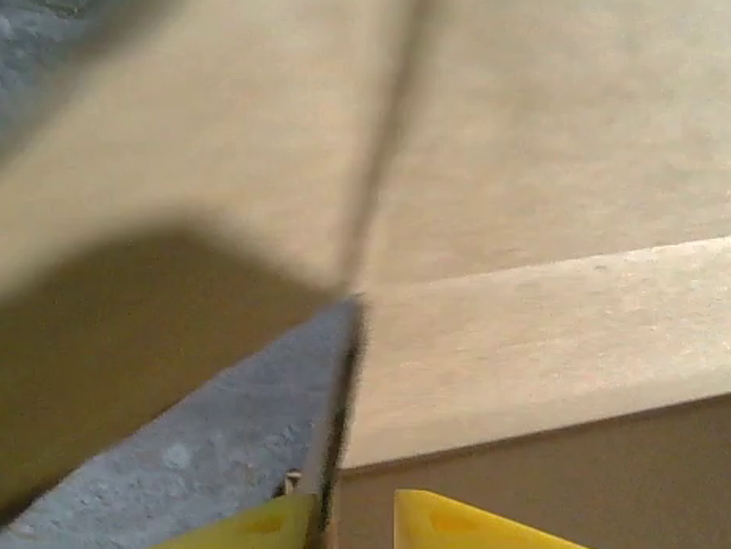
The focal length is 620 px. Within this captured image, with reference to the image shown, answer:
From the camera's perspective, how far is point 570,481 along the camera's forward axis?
0.899 feet

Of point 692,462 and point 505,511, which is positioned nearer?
point 505,511

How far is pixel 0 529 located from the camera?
22.7 cm

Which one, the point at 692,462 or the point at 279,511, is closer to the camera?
the point at 279,511

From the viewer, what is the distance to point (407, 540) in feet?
0.245

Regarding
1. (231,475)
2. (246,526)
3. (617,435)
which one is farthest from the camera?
(617,435)

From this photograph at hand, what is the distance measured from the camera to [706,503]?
0.936 feet

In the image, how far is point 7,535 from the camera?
0.743 ft

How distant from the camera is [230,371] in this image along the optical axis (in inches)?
10.07

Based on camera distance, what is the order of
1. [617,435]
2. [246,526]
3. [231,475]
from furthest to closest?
[617,435], [231,475], [246,526]

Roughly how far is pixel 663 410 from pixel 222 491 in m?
0.204

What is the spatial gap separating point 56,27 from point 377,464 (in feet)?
0.773

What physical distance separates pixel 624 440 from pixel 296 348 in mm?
155

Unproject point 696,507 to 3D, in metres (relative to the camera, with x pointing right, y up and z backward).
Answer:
(0.152, -0.107, -0.284)

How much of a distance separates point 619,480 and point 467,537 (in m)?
0.237

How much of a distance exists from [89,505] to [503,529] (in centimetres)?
21.0

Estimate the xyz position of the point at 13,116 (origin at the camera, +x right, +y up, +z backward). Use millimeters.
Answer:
(-149, 67, -257)

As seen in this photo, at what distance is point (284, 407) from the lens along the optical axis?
25.7 cm

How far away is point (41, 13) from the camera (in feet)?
0.881

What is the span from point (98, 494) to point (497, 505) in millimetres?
164

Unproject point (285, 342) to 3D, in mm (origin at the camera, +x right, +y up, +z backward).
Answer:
(-34, -29, -262)

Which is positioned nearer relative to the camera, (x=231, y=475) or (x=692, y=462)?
(x=231, y=475)

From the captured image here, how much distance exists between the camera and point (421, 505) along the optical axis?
82 mm
